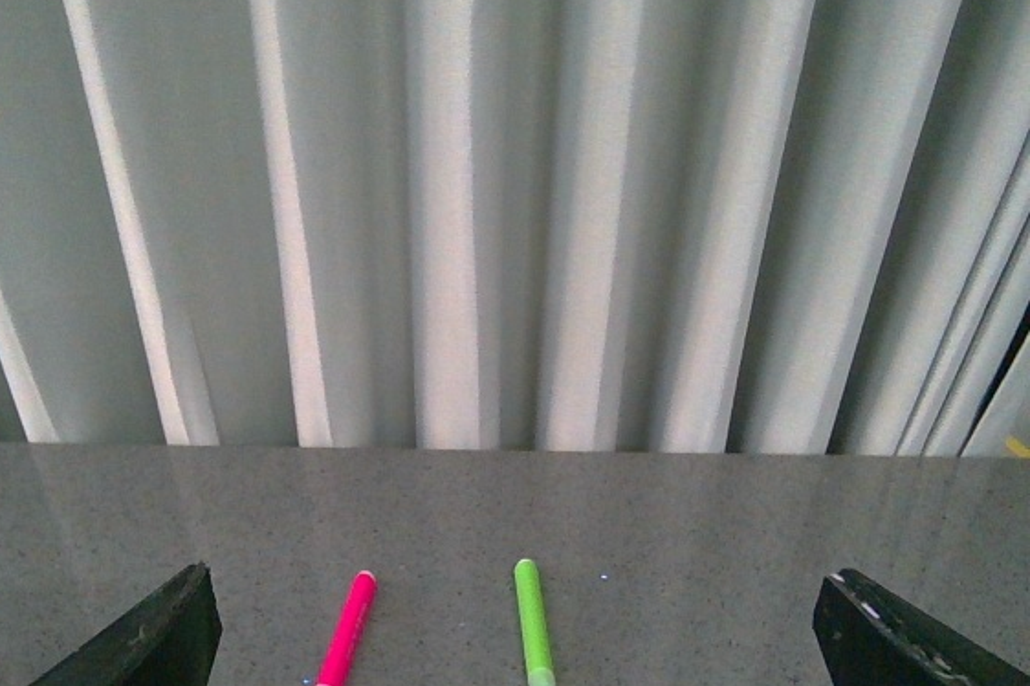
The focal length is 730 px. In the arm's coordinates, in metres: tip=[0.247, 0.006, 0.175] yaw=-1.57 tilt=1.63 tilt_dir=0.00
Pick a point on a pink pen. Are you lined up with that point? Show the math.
Pink pen: pixel (336, 668)
Spot straight below the gripper: below the picture
Error right in the picture ≈ -0.078 m
Error up in the picture ≈ 0.235 m
Picture right, in the arm's axes = (cos(yaw), sin(yaw)) = (cos(-1.57), sin(-1.57)) = (0.001, -1.000)
Picture up, in the arm's axes = (-sin(yaw), cos(yaw)) = (1.000, 0.001)
Move = error right · picture right + error up · picture up = -0.078 · (0.001, -1.000) + 0.235 · (1.000, 0.001) = (0.235, 0.078) m
Target = tip + move = (0.247, 0.006) + (0.235, 0.078) = (0.482, 0.084) m
Distance to move = √(0.235² + 0.078²) = 0.248 m
Lined up (within 0.02 m)? 0.248 ≥ 0.02, so no
